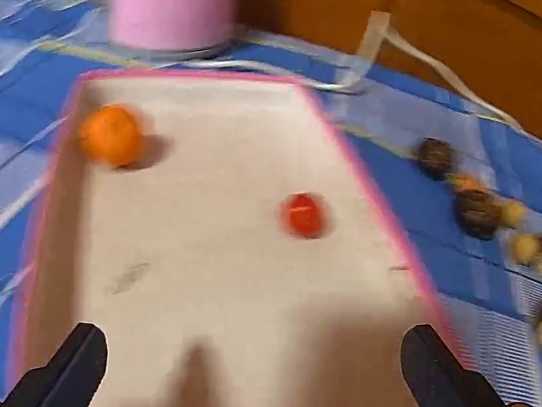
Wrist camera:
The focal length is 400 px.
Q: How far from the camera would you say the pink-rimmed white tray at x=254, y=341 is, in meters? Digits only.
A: 0.187
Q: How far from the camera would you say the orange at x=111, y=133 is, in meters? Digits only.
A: 0.240
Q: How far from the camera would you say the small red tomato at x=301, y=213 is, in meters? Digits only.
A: 0.230
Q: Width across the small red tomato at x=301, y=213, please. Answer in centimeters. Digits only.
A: 2.4
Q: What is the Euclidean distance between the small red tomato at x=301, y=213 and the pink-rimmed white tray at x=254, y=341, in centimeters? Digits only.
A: 7.9
